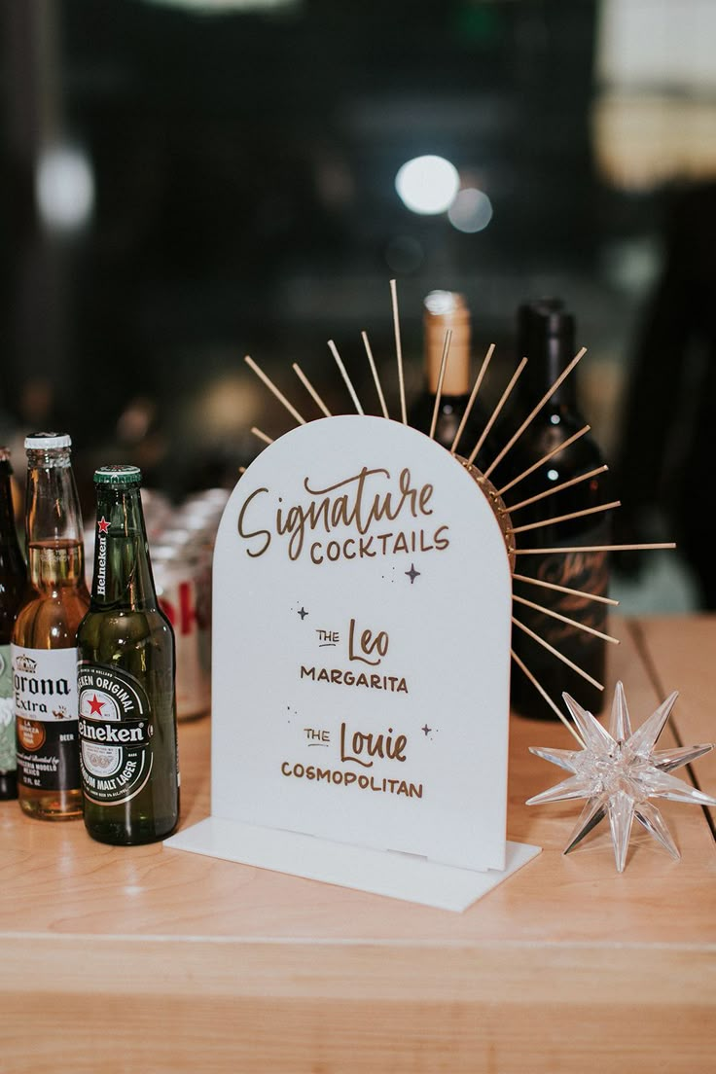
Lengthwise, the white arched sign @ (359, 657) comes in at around 284 millimeters.
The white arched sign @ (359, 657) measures 181 millimeters across.
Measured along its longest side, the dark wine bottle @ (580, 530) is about 297 millimeters.
